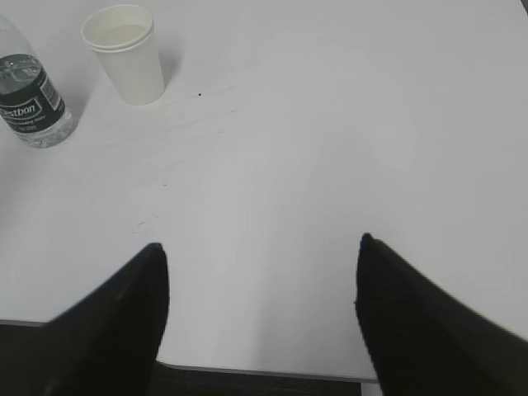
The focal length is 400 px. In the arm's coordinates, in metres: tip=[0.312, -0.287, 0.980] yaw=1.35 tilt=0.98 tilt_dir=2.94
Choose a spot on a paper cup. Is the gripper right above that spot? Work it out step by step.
Paper cup: at (118, 32)
Going straight down, the gripper lands at: (268, 369)
Error right in the image ≈ -0.150 m
Error up in the image ≈ 0.324 m
Image right, in the arm's axes = (cos(yaw), sin(yaw)) = (cos(1.35), sin(1.35)) = (0.219, 0.976)
Image up, in the arm's axes = (-sin(yaw), cos(yaw)) = (-0.976, 0.219)
Move = error right · image right + error up · image up = -0.150 · (0.219, 0.976) + 0.324 · (-0.976, 0.219) = (-0.349, -0.075) m
Goal = tip + move = (0.312, -0.287) + (-0.349, -0.075) = (-0.037, -0.362) m
Distance to move = √((-0.349)² + (-0.075)²) = 0.357 m
Lined up (within 0.02 m)? 0.357 ≥ 0.02, so no
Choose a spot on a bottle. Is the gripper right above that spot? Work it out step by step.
Bottle: at (34, 109)
Going straight down, the gripper lands at: (268, 369)
Error right in the image ≈ -0.217 m
Error up in the image ≈ 0.228 m
Image right, in the arm's axes = (cos(yaw), sin(yaw)) = (cos(1.35), sin(1.35)) = (0.219, 0.976)
Image up, in the arm's axes = (-sin(yaw), cos(yaw)) = (-0.976, 0.219)
Move = error right · image right + error up · image up = -0.217 · (0.219, 0.976) + 0.228 · (-0.976, 0.219) = (-0.270, -0.162) m
Goal = tip + move = (0.312, -0.287) + (-0.270, -0.162) = (0.042, -0.449) m
Distance to move = √((-0.270)² + (-0.162)²) = 0.315 m
Lined up (within 0.02 m)? 0.315 ≥ 0.02, so no
